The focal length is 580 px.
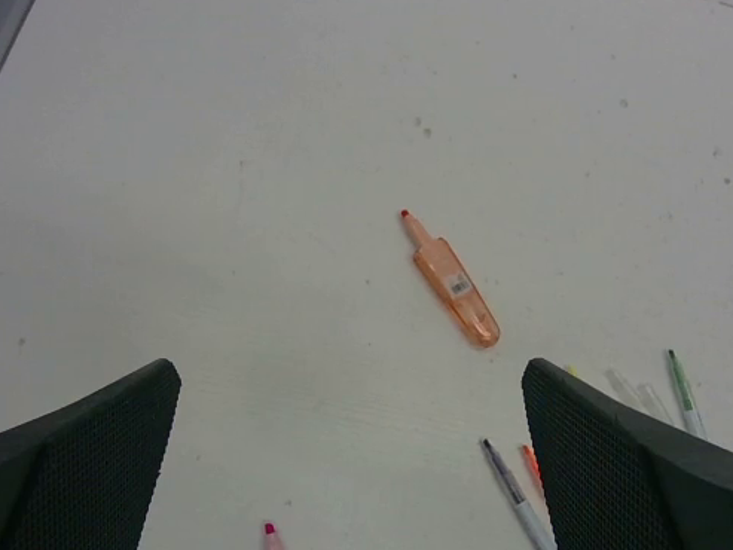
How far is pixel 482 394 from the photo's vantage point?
0.39m

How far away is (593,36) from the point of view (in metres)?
0.51

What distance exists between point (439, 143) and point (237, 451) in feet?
0.88

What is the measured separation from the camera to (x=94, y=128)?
409 millimetres

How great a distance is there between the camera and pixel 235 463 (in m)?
0.35

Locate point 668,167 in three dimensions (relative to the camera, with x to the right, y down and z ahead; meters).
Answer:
(0.250, -0.089, 0.478)

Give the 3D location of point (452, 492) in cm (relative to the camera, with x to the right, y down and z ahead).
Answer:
(5.6, 14.0, 36.6)

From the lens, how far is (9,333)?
0.36 metres

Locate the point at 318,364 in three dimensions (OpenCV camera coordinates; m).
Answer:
(-0.031, 0.059, 0.380)

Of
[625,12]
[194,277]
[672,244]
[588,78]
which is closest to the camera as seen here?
[194,277]

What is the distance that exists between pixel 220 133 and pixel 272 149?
0.127ft

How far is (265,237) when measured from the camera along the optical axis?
0.40 meters

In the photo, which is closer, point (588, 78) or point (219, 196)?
point (219, 196)

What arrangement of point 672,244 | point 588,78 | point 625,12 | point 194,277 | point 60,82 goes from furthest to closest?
1. point 625,12
2. point 588,78
3. point 672,244
4. point 60,82
5. point 194,277

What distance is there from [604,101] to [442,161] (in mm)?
160

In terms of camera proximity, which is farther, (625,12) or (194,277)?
(625,12)

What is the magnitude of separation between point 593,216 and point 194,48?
33.0 centimetres

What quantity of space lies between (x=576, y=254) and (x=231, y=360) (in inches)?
10.37

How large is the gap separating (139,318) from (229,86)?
0.606 feet

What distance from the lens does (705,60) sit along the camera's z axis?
52.3 cm

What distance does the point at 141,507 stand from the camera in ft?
0.42

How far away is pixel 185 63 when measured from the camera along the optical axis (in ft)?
1.43

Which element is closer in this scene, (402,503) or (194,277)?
(402,503)
